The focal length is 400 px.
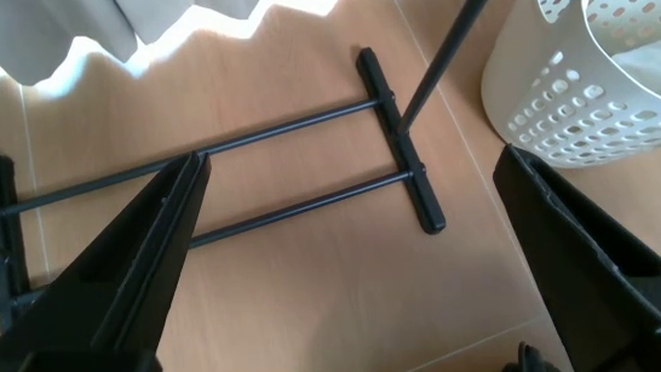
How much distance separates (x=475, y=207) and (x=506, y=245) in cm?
8.9

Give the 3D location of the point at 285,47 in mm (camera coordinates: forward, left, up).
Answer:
(842, 98, 295)

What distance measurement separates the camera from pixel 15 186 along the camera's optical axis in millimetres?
719

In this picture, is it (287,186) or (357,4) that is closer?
(287,186)

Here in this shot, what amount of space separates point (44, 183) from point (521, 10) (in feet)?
2.885

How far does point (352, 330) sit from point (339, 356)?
4.9 cm

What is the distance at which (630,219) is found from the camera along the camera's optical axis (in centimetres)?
78.1

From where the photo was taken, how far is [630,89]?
499 millimetres

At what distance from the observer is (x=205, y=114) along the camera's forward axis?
787 millimetres

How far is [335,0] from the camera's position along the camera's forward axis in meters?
0.882

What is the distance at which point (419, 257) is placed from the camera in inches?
28.95

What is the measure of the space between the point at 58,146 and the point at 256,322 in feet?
1.669

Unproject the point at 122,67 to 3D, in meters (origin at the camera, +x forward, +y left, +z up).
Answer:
(0.804, 0.430, 0.246)

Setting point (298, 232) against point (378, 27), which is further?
point (378, 27)

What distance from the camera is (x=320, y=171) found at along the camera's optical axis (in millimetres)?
768

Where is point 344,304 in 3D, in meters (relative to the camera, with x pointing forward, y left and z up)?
(0.705, -0.023, -0.209)

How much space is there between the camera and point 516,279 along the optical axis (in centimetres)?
73.5

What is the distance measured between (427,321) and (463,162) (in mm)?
311

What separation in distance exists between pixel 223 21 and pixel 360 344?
0.708 metres

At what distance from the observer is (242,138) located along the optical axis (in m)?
0.757
